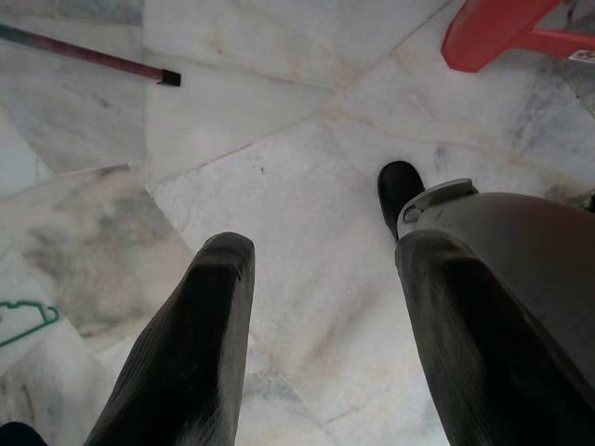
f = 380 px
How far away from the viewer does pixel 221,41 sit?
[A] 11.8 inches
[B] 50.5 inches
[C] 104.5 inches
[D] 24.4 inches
[D]
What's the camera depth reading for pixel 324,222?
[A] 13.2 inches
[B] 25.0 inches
[B]
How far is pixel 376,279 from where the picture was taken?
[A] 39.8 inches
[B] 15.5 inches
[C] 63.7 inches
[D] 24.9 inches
[D]
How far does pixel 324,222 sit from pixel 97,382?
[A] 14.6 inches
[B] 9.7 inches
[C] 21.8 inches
[C]
